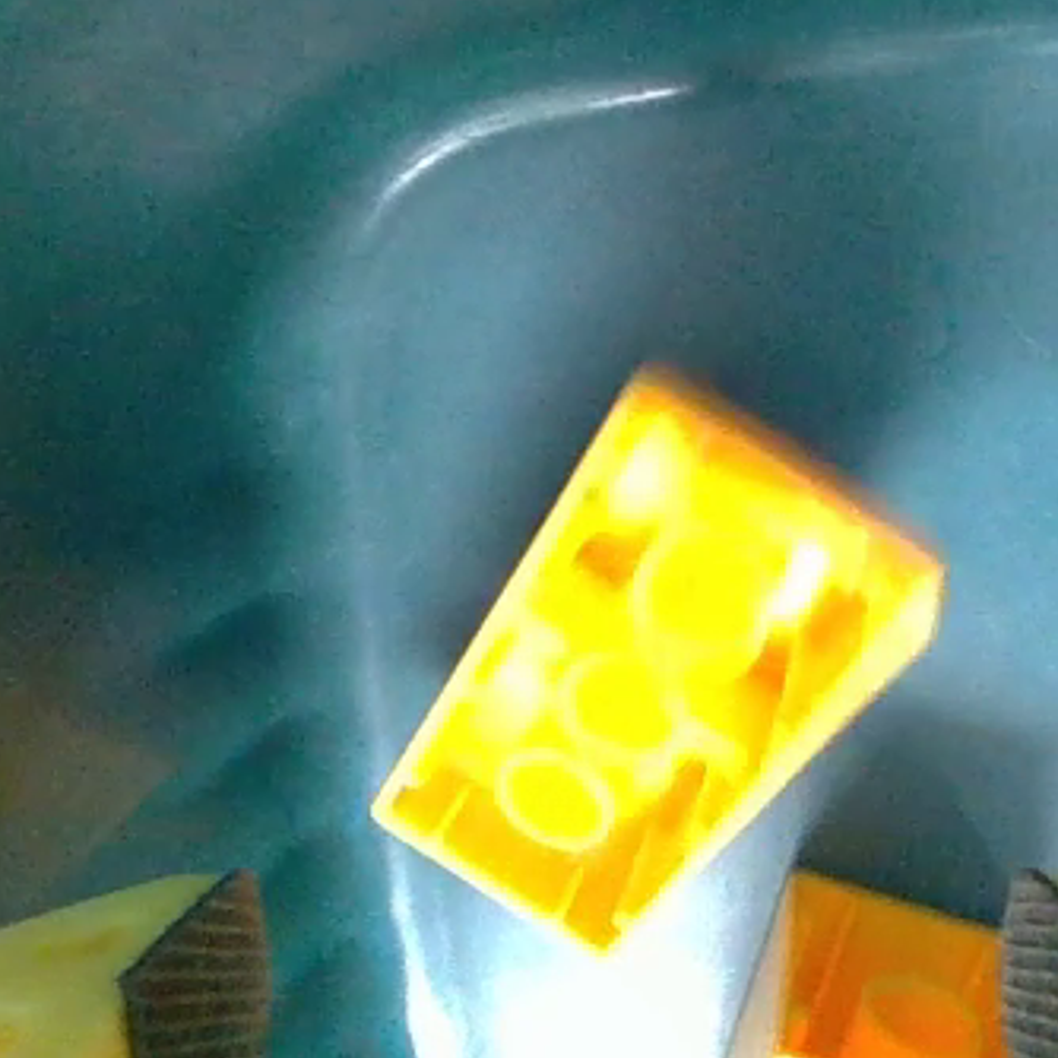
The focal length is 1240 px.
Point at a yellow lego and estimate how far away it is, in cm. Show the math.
Position in the image: (657, 657)
Endpoints: (505, 590), (800, 768)
Size in the image = √((800 − 505)² + (768 − 590)²) = 345 px
Actual size ≈ 3.3 cm
Distance = focal length × actual size / size in the image = 1240 × 3.3 / 345 = 11.9 cm
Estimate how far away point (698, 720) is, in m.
0.12
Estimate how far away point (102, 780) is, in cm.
11.6
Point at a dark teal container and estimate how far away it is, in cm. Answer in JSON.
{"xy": [42, 337], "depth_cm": 10.3}
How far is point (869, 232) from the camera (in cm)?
12.9
